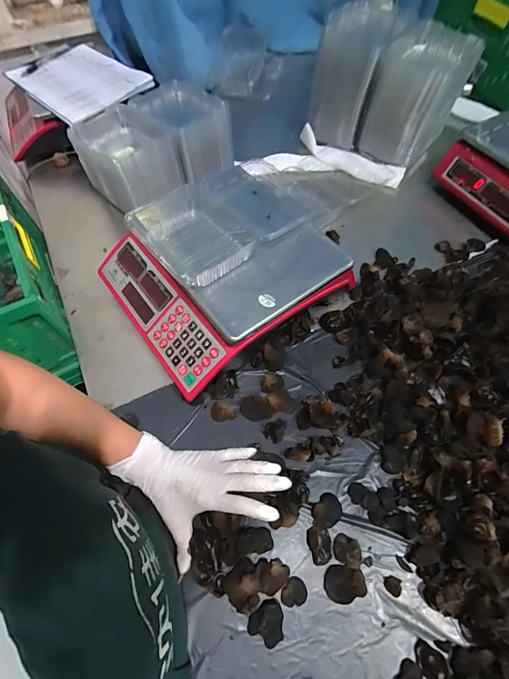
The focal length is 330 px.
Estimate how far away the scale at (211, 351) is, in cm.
54.4
